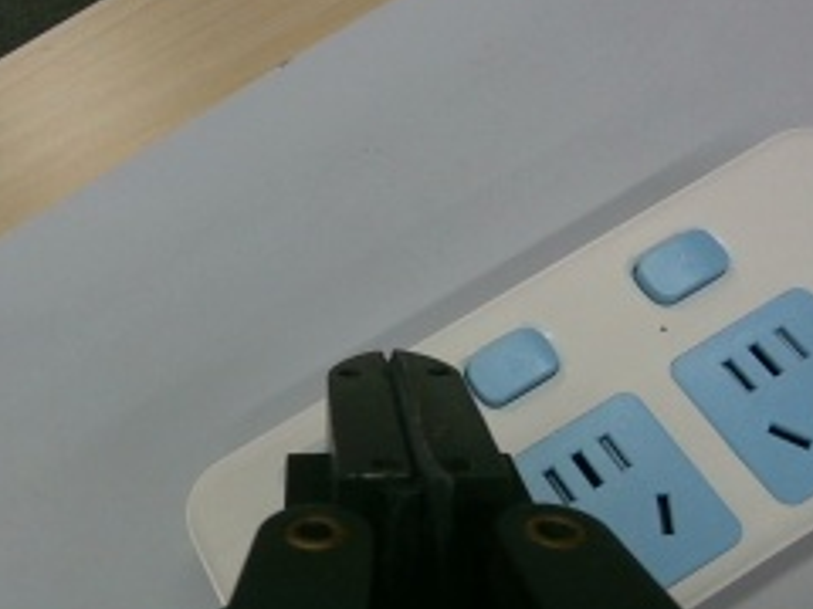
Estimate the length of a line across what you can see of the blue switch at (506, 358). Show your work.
True span ≈ 1.2 cm
Edges: (496, 339), (526, 392)
Span in pixels = √((526 - 496)² + (392 - 339)²) = 61 px
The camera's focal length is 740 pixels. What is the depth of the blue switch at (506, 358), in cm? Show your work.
Distance from the camera = focal length × true span / span in pixels = 740 × 1.2 / 61 = 14.6 cm
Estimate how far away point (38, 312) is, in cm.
21.1
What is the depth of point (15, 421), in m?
0.199
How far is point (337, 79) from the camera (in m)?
0.227
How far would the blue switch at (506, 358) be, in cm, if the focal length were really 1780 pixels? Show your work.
Distance from the camera = focal length × true span / span in pixels = 1780 × 1.2 / 61 = 35.0 cm
